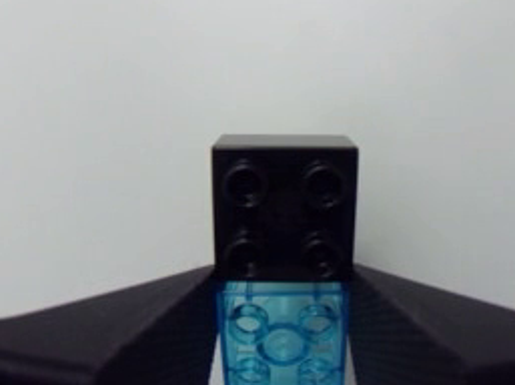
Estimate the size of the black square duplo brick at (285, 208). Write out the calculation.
Actual size ≈ 3.3 cm
Endpoints: (285, 137), (285, 279)
Apparent size = 279 − 137 = 142 px
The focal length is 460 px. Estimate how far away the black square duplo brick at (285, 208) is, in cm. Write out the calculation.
Distance = focal length × actual size ÷ apparent size = 460 × 3.3 ÷ 142 = 10.7 cm
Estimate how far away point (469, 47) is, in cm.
14.9
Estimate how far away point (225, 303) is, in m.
0.105
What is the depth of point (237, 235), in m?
0.107
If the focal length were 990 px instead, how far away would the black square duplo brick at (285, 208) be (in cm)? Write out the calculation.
Distance = focal length × actual size ÷ apparent size = 990 × 3.3 ÷ 142 = 23.0 cm
